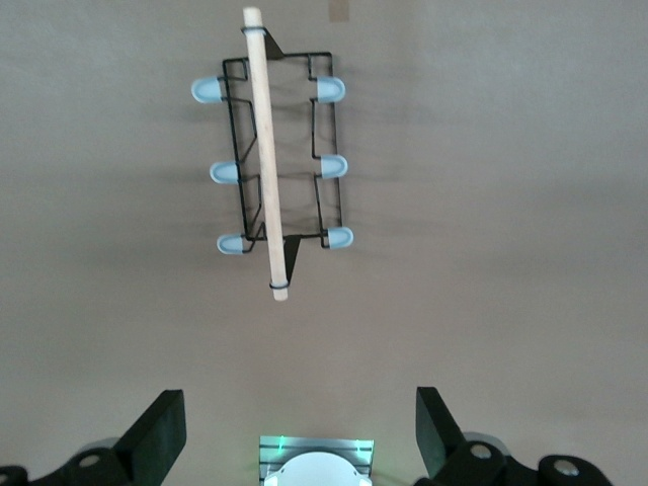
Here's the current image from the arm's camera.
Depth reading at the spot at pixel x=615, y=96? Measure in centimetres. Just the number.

48.4

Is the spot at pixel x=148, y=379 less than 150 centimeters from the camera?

yes

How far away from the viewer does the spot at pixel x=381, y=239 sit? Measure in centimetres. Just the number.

54.5

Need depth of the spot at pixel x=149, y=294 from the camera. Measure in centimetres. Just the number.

57.0

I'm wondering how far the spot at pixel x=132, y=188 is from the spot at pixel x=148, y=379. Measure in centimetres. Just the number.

30.6

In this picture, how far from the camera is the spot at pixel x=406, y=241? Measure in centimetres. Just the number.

54.6

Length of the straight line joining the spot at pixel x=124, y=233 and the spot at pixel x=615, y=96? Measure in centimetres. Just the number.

66.3

